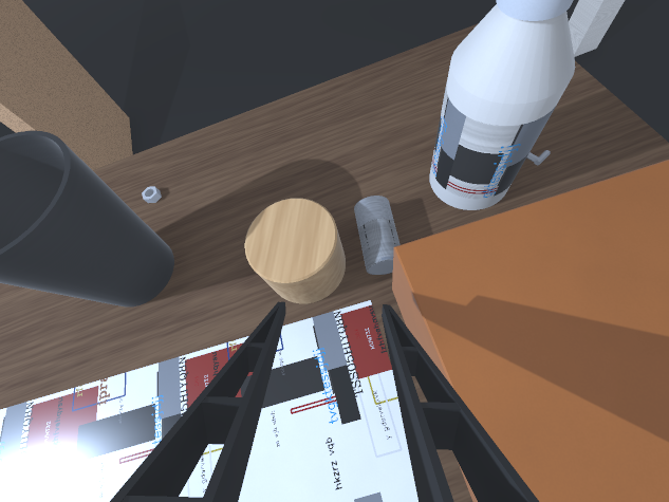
Give me the range from the camera to the hex key at pixel [539, 159]. [centimeters] A rough figure will do.
25
what is distance of the cup at pixel [72, 229] to the camera
[centimeters] A rough figure will do.
17
Which one's nearer, the bottle at pixel [500, 98] or the nut at pixel [151, 194]?
bottle
The cylinder at pixel [296, 249] and the cup at pixel [72, 229]: distance? [centimeters] A rough figure will do.
11
What distance is the box at pixel [560, 334] from the camera at? [centimeters] A rough figure will do.
13
is the battery at pixel [376, 234] further away than 50 centimeters from cam
True or false?
False.
How far back from the lens is the cylinder at pixel [296, 249]? [centimeters] A rough figure will do.
19
